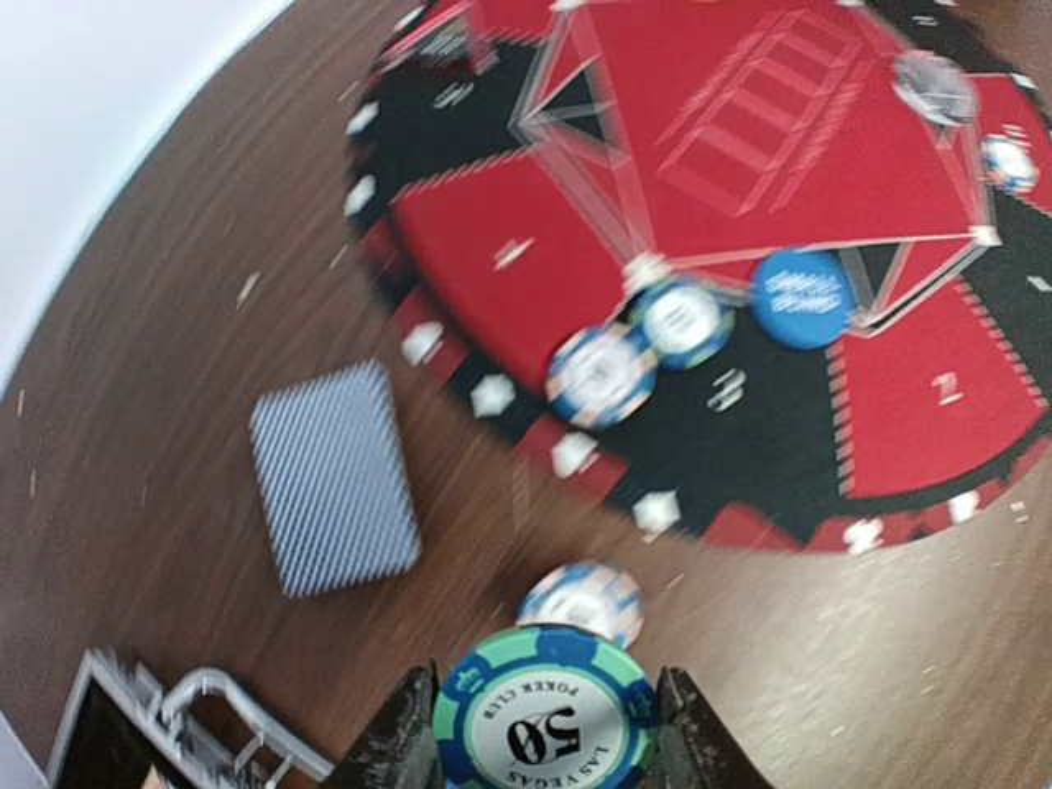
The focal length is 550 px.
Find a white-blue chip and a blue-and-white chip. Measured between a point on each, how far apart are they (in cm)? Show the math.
White-blue chip: pixel (589, 595), depth: about 19.0 cm
Blue-and-white chip: pixel (549, 705), depth: about 8.6 cm
Gap in the image plane: about 2.2 cm
Depth gap = 19.0 - 8.6 = 10.4 cm
Total distance = sqrt(gap in the image plane^2 + depth gap^2) = sqrt(2.2^2 + 10.4^2) = 10.6 cm
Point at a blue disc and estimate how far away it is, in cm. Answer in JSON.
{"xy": [801, 288], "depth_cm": 23.1}
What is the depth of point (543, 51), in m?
0.28
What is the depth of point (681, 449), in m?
0.22
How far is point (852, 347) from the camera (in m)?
0.23
